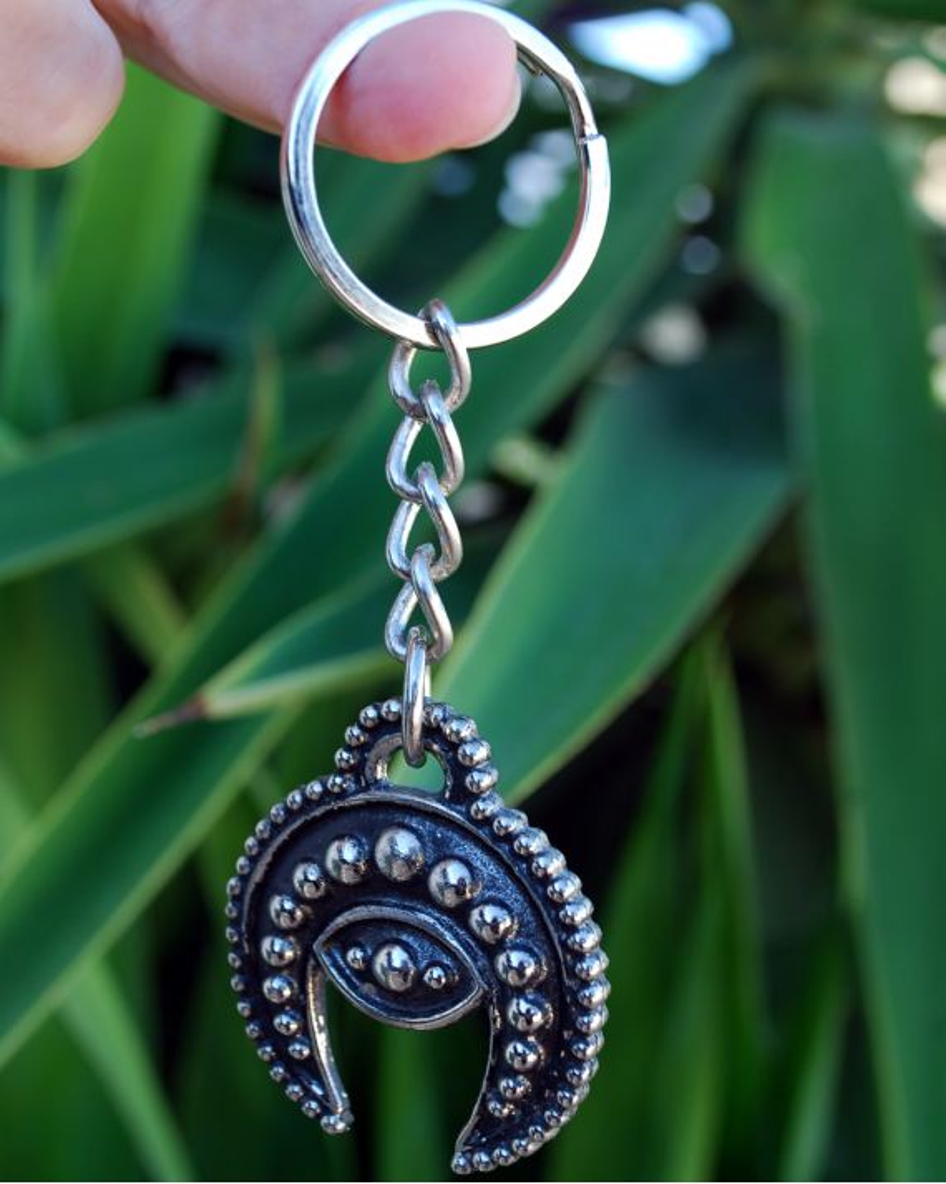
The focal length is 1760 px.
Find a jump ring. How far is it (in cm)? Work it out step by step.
Location: (414, 698)
Edge pixels: (412, 766), (415, 625)
Size in the image = sqrt((415 - 412)^2 + (766 - 625)^2) = 141 px
Real size ≈ 1.2 cm
Distance from the camera = focal length * real size / size in the image = 1760 * 1.2 / 141 = 15.0 cm
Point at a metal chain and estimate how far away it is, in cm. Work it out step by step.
Location: (438, 513)
Edge pixels: (412, 765), (435, 300)
Size in the image = sqrt((435 - 412)^2 + (765 - 300)^2) = 466 px
Real size ≈ 3.8 cm
Distance from the camera = focal length * real size / size in the image = 1760 * 3.8 / 466 = 14.4 cm
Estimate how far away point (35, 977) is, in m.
0.16
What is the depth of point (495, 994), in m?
0.14
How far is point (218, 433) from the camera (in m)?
0.22
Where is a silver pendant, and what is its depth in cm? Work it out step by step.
Location: (420, 934)
Edge pixels: (304, 788), (570, 1116)
Size in the image = sqrt((570 - 304)^2 + (1116 - 788)^2) = 422 px
Real size ≈ 3.5 cm
Distance from the camera = focal length * real size / size in the image = 1760 * 3.5 / 422 = 14.6 cm
